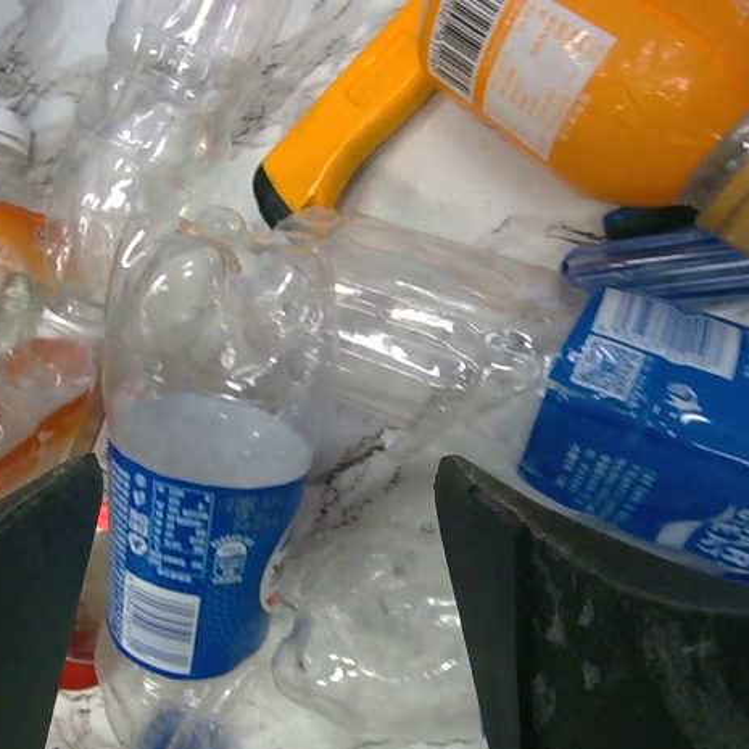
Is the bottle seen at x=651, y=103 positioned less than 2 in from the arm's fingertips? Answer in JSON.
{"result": false}

